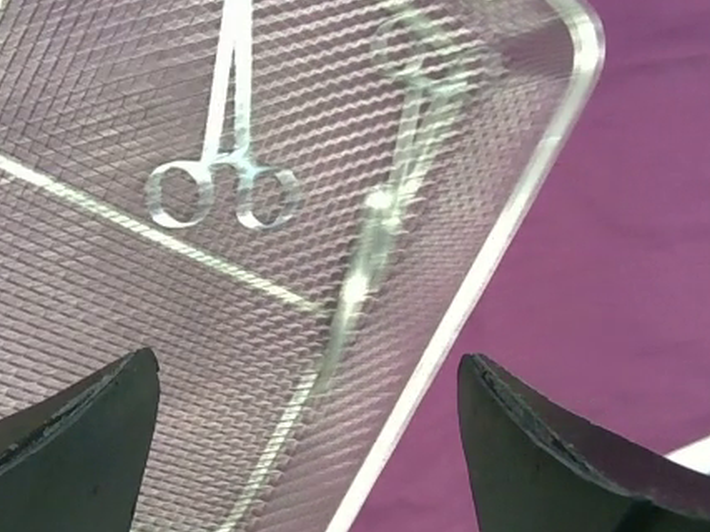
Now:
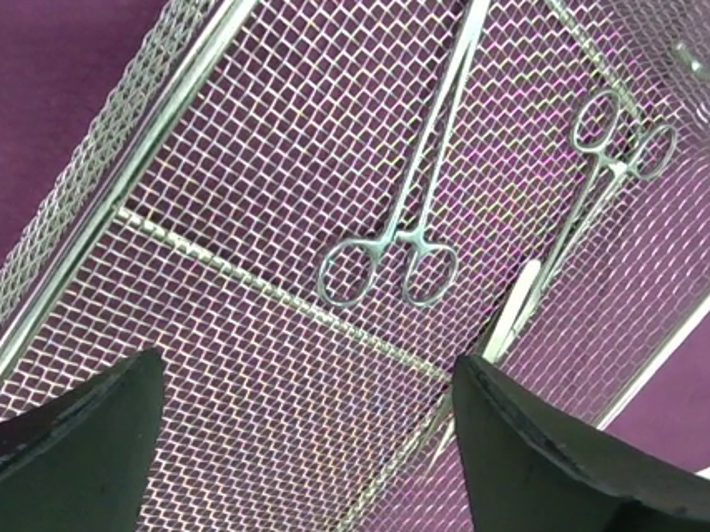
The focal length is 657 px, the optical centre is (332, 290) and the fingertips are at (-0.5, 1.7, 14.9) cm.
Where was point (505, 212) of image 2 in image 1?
[338, 137]
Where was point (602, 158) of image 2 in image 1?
[423, 84]
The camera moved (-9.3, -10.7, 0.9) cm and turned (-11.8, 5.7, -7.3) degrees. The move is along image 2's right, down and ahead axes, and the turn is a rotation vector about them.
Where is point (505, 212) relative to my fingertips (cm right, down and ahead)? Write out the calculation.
Match in image 1: (338, 137)
Lens distortion: small
With the camera's turn undone = (338, 137) rotated by (11.8, -5.7, 7.3) degrees = (300, -18)
Disparity in y = -18 - 212 = -230 px
Pixels from centre = -18 - 290 = -308 px
Depth = (focal length · move down - pixels from centre · move ahead) / disparity = (657 · (-10.7) - (-308) · 0.9) / (-230) = (-7029.9 - (-277.2)) / (-230) = -6752.7 / (-230) = 29.4 cm
Right of the camera = (x - centre x) · depth / focal length = (505 - 332) · 29.4 / 657 = 7.7 cm
Down from the camera = (y - centre y) · depth / focal length = (212 - 290) · 29.4 / 657 = -3.5 cm
Offset = (right, down, depth) - fingertips = (7.7, -3.5, 29.4) - (-0.5, 1.7, 14.9) = (8.2, -5.2, 14.5) cm
Between the fingers? no
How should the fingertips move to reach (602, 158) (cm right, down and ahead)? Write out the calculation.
Match in image 1: (423, 84)
Lens distortion: small
With the camera's turn undone = (423, 84) rotated by (11.8, -5.7, 7.3) degrees = (399, -63)
Disparity in y = -63 - 158 = -221 px
Pixels from centre = -63 - 290 = -353 px
Depth = (focal length · move down - pixels from centre · move ahead) / disparity = (657 · (-10.7) - (-353) · 0.9) / (-221) = (-7029.9 - (-317.7)) / (-221) = -6712.2 / (-221) = 30.4 cm
Right of the camera = (x - centre x) · depth / focal length = (602 - 332) · 30.4 / 657 = 12.5 cm
Down from the camera = (y - centre y) · depth / focal length = (158 - 290) · 30.4 / 657 = -6.1 cm
Offset = (right, down, depth) - fingertips = (12.5, -6.1, 30.4) - (-0.5, 1.7, 14.9) = (13.0, -7.8, 15.5) cm
Between the fingers? no
